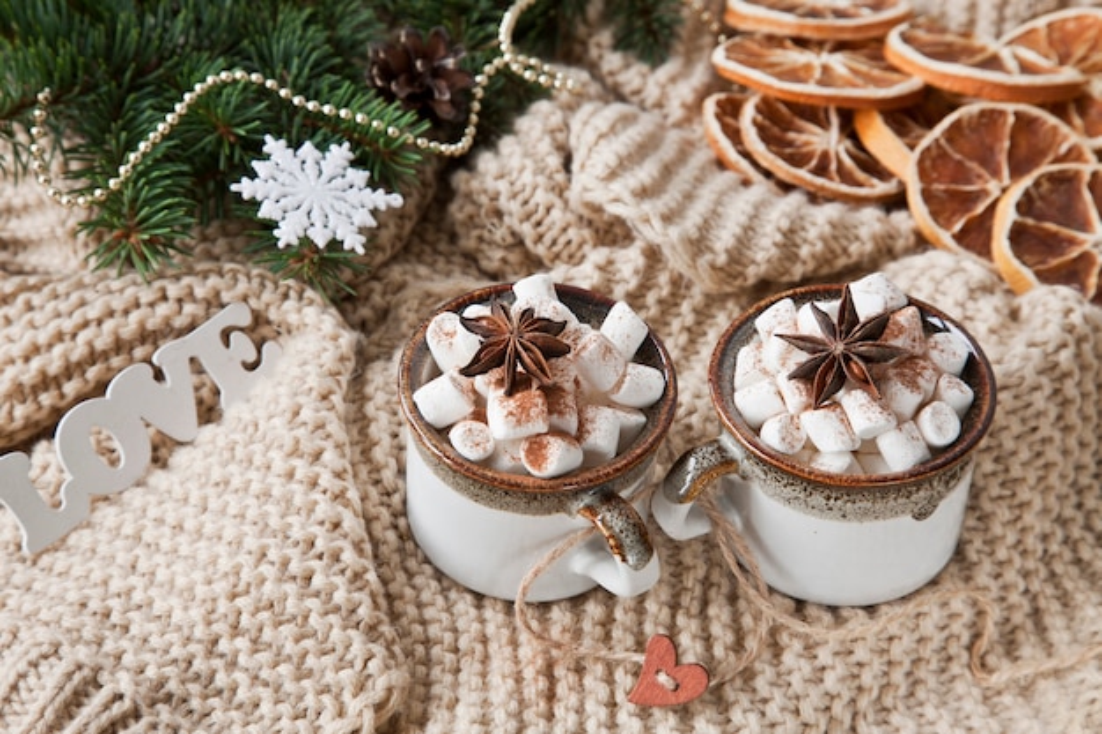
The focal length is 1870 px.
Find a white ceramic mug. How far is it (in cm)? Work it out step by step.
Location: (817, 504)
Endpoints: (669, 472), (962, 507)
Span in pixels = sqrt((962 - 669)**2 + (507 - 472)**2) = 295 px
Real span ~ 8.5 cm
Distance from the camera = focal length * real span / span in pixels = 1870 * 8.5 / 295 = 53.9 cm
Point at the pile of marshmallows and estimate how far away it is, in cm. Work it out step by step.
Location: (546, 411)
Endpoints: (414, 400), (664, 382)
Span in pixels = sqrt((664 - 414)**2 + (400 - 382)**2) = 251 px
Real span ~ 7.1 cm
Distance from the camera = focal length * real span / span in pixels = 1870 * 7.1 / 251 = 52.9 cm
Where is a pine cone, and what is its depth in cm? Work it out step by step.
Location: (423, 73)
Endpoints: (372, 44), (465, 99)
Span in pixels = sqrt((465 - 372)**2 + (99 - 44)**2) = 108 px
Real span ~ 3.7 cm
Distance from the camera = focal length * real span / span in pixels = 1870 * 3.7 / 108 = 64.1 cm
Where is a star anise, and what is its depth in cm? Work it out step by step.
Location: (842, 351)
Endpoints: (794, 379), (889, 317)
Span in pixels = sqrt((889 - 794)**2 + (379 - 317)**2) = 113 px
Real span ~ 3.2 cm
Distance from the camera = focal length * real span / span in pixels = 1870 * 3.2 / 113 = 53.0 cm
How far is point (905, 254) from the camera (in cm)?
64.0
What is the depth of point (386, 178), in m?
0.632
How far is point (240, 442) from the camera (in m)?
0.584
